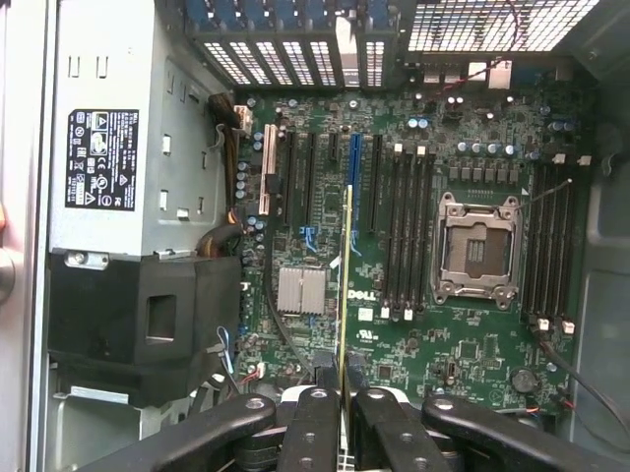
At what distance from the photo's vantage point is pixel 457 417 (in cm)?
9.4

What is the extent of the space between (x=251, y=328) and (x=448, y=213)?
0.720ft

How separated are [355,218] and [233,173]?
12.6 cm

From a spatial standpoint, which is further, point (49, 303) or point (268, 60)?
point (268, 60)

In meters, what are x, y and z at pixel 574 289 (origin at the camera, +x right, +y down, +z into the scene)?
(0.232, 0.044, 0.342)

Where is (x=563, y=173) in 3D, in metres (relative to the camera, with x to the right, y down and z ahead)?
(0.221, -0.060, 0.340)

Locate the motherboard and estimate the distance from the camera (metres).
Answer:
[402, 343], 0.366 metres

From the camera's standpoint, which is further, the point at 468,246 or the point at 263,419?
the point at 468,246

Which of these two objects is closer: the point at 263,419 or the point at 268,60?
the point at 263,419

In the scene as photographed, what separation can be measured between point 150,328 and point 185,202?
0.329ft

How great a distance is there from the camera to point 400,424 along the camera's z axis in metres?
0.09

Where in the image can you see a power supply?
(108, 147)

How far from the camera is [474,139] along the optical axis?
353 mm

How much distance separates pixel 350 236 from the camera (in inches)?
14.17

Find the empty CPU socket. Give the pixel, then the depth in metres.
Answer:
(479, 251), 0.352 metres

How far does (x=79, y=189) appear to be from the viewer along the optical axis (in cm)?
25.0

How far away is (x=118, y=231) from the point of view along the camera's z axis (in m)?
0.25

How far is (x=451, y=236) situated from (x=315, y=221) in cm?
12.7

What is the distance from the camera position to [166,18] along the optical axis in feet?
0.83

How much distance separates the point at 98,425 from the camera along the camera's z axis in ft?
1.04

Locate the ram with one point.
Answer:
(345,285)
